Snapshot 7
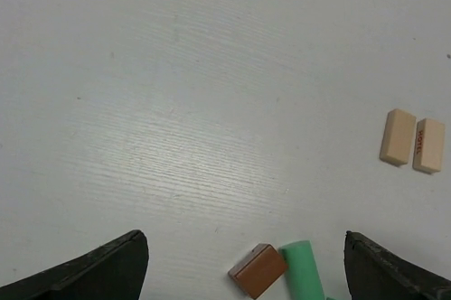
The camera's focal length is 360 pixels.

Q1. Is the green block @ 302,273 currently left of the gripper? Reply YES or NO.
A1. NO.

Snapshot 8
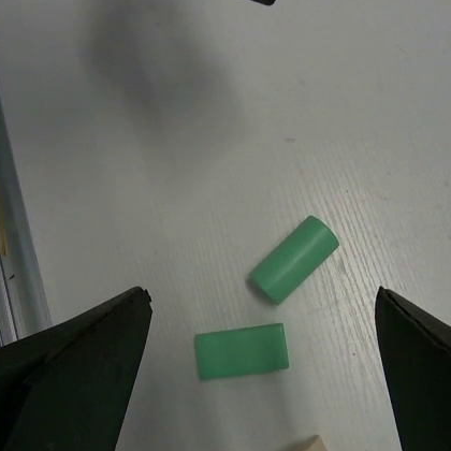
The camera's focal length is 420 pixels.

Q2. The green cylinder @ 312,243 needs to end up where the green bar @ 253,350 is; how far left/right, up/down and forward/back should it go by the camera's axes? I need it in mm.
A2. 38mm to the left, then 72mm down, then 3mm forward.

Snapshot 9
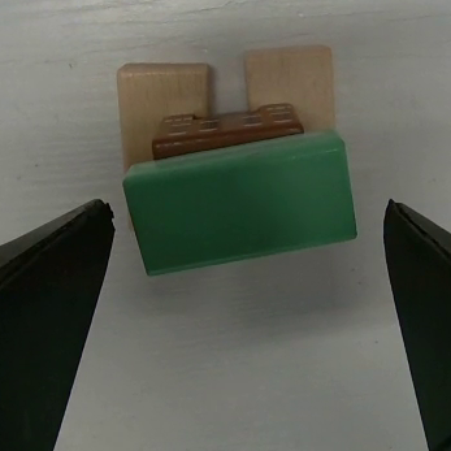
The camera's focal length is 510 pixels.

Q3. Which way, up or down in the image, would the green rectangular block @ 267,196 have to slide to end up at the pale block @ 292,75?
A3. Up.

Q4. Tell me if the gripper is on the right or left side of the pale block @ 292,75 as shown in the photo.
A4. Left.

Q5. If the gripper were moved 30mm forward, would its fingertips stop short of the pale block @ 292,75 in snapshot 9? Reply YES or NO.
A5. YES.

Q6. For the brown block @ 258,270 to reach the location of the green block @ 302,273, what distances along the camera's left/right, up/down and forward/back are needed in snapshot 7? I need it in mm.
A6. 41mm to the right, then 6mm down, then 17mm forward.

